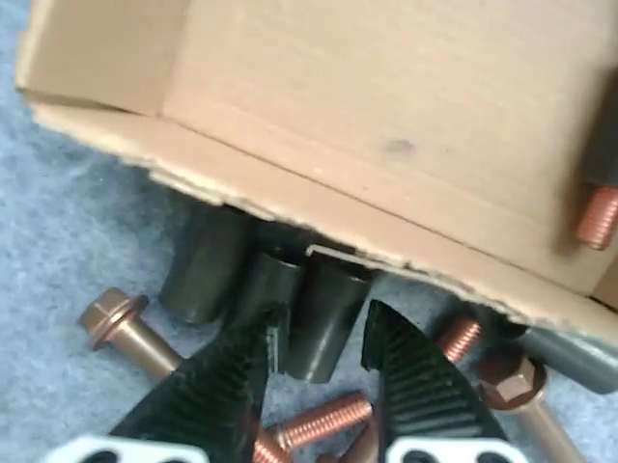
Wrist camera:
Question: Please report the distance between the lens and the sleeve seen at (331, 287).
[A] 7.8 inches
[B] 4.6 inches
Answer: [B]

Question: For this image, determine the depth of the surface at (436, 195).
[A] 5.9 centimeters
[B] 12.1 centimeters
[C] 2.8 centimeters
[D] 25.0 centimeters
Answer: [B]

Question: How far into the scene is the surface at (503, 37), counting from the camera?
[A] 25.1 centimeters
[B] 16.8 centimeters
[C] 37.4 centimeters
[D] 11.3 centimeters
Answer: [D]

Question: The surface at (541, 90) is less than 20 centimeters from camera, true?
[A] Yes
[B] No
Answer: [A]

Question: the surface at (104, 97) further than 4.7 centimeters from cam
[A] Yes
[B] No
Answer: [A]

